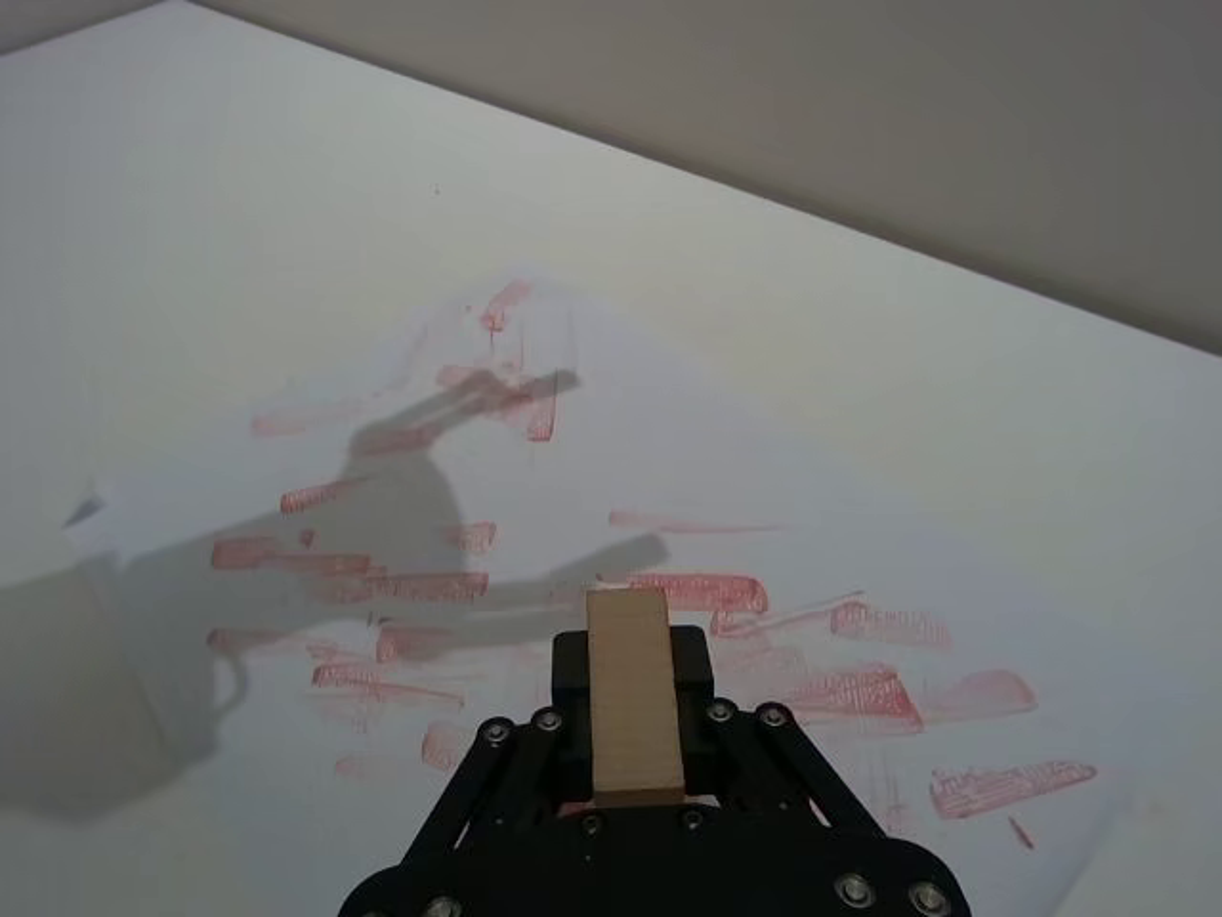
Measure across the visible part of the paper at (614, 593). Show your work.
Actual size ≈ 29.3 cm
Edge pixels: (98, 591), (1035, 596)
Apparent size = √((1035 − 98)² + (596 − 591)²) = 937 px
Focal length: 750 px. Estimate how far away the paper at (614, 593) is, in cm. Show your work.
Depth = focal length × actual size ÷ apparent size = 750 × 29.3 ÷ 937 = 23.5 cm
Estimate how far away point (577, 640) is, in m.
0.16
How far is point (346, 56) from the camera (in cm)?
53.0
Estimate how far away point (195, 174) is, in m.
0.42
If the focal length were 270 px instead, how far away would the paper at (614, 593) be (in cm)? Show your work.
Depth = focal length × actual size ÷ apparent size = 270 × 29.3 ÷ 937 = 8.4 cm
